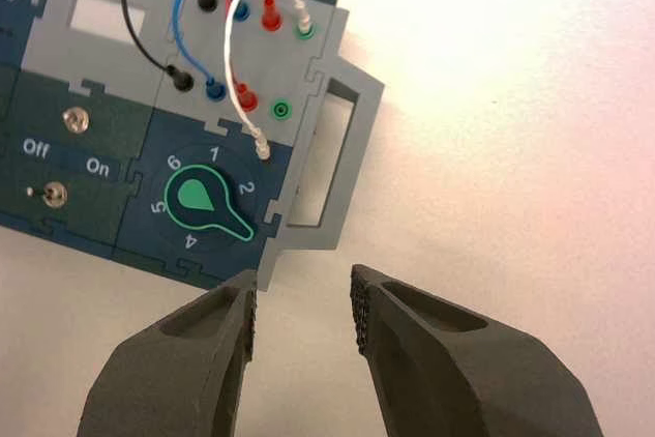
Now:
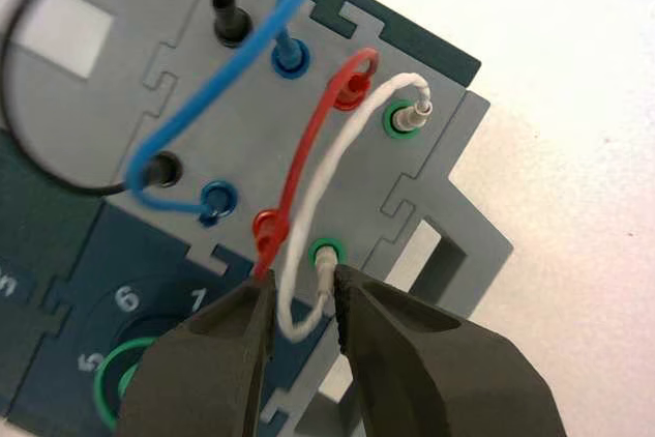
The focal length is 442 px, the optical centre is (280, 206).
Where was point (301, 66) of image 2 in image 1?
[245, 13]
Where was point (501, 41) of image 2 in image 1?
[374, 2]
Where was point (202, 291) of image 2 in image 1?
[216, 148]
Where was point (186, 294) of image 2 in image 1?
[208, 151]
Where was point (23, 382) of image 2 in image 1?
[119, 230]
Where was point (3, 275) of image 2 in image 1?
[101, 164]
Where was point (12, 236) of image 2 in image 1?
[105, 140]
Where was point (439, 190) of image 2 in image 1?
[334, 61]
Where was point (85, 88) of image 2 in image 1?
[135, 49]
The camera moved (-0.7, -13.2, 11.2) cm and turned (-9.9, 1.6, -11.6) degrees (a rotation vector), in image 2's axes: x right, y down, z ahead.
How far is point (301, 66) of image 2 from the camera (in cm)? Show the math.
In image 1: (245, 13)
Lens distortion: small
Corrected for the turn = (245, 13) rotated by (9.9, -1.6, 11.6) degrees = (280, -91)
Disparity in y = -91 - 66 = -157 px
Pixels from centre = -91 - 206 = -297 px
Depth = (focal length · move down - pixels from centre · move ahead) / disparity = (442 · (-13.2) - (-297) · 11.2) / (-157) = (-5834.4 - (-3326.4)) / (-157) = -2508 / (-157) = 16.0 cm
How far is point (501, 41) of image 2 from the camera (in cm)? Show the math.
In image 1: (374, 2)
Lens distortion: small
Corrected for the turn = (374, 2) rotated by (9.9, -1.6, 11.6) degrees = (421, -72)
Disparity in y = -72 - 41 = -113 px
Pixels from centre = -72 - 206 = -278 px
Depth = (focal length · move down - pixels from centre · move ahead) / disparity = (442 · (-13.2) - (-278) · 11.2) / (-113) = (-5834.4 - (-3113.6)) / (-113) = -2720.8 / (-113) = 24.1 cm
